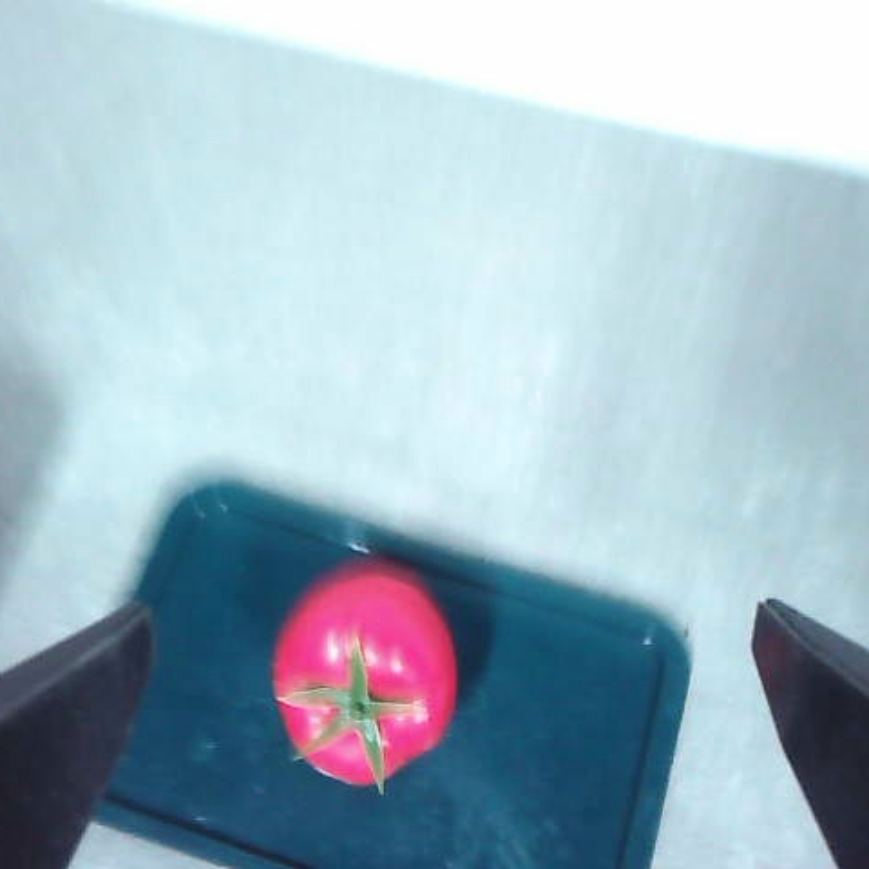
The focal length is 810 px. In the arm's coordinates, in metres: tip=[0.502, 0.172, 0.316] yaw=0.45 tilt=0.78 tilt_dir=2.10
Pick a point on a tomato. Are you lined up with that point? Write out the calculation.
Tomato: at (366, 672)
Where the gripper would land if it went straight down: (491, 735)
Gap right in the image: about -0.047 m
Gap up in the image: about 0.019 m
Image right, in the arm's axes = (cos(yaw), sin(yaw)) = (cos(0.45), sin(0.45)) = (0.900, 0.435)
Image up, in the arm's axes = (-sin(yaw), cos(yaw)) = (-0.435, 0.900)
Move = gap right * image right + gap up * image up = -0.047 * (0.900, 0.435) + 0.019 * (-0.435, 0.900) = (-0.051, -0.003) m
Goal = tip + move = (0.502, 0.172) + (-0.051, -0.003) = (0.451, 0.169) m
Distance to move = sqrt((-0.051)^2 + (-0.003)^2) = 0.051 m
Lined up (within 0.02 m)? 0.051 >= 0.02, so no
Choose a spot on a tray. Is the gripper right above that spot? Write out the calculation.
Tray: at (582, 725)
Where the gripper would land if it went straight down: (491, 735)
Gap right in the image: about 0.042 m
Gap up in the image: about 0.005 m
Image right, in the arm's axes = (cos(yaw), sin(yaw)) = (cos(0.45), sin(0.45)) = (0.900, 0.435)
Image up, in the arm's axes = (-sin(yaw), cos(yaw)) = (-0.435, 0.900)
Move = gap right * image right + gap up * image up = 0.042 * (0.900, 0.435) + 0.005 * (-0.435, 0.900) = (0.036, 0.023) m
Goal = tip + move = (0.502, 0.172) + (0.036, 0.023) = (0.538, 0.195) m
Distance to move = sqrt(0.036^2 + 0.023^2) = 0.043 m
Lined up (within 0.02 m)? 0.043 >= 0.02, so no
